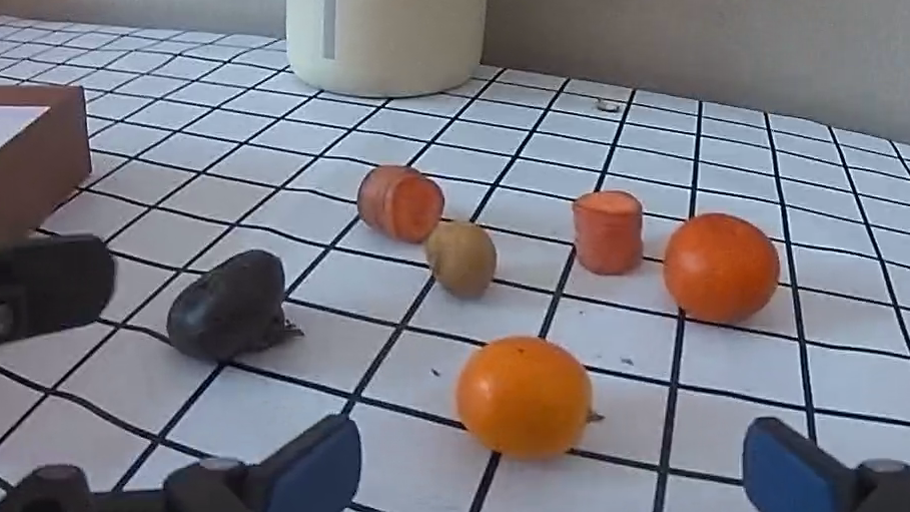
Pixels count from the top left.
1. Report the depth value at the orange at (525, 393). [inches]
Around 8 inches.
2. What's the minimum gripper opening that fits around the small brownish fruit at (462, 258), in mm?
Around 29 millimetres across.
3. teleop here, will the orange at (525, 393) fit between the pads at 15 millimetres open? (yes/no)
no
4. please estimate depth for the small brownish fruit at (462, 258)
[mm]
I'd say 265 millimetres.
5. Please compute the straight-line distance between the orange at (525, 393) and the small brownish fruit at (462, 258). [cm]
It's about 8 centimetres.
